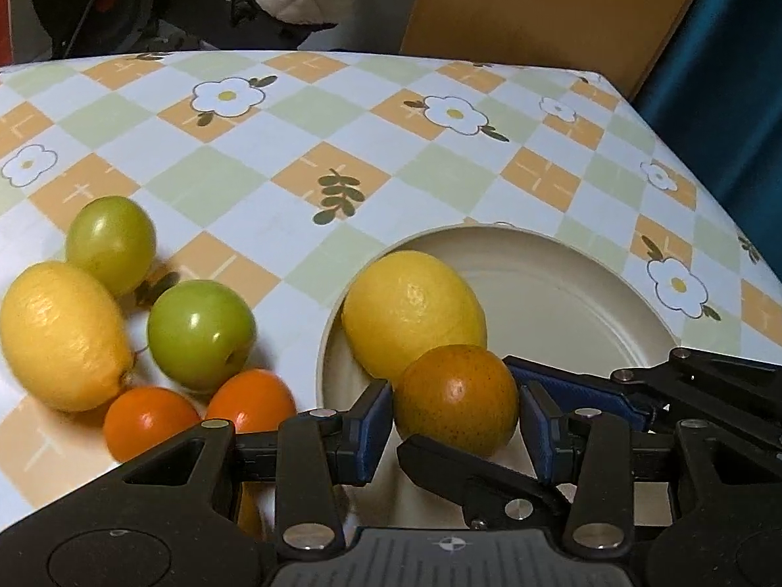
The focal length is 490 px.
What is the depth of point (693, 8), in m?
0.49
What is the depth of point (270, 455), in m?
0.10
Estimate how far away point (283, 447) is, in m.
0.09
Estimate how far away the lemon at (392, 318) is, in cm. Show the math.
True size ≈ 5.4 cm
Endpoints: (347, 337), (470, 287)
Apparent size = √((470 − 347)² + (337 − 287)²) = 133 px
Depth = focal length × true size ÷ apparent size = 490 × 5.4 ÷ 133 = 19.9 cm
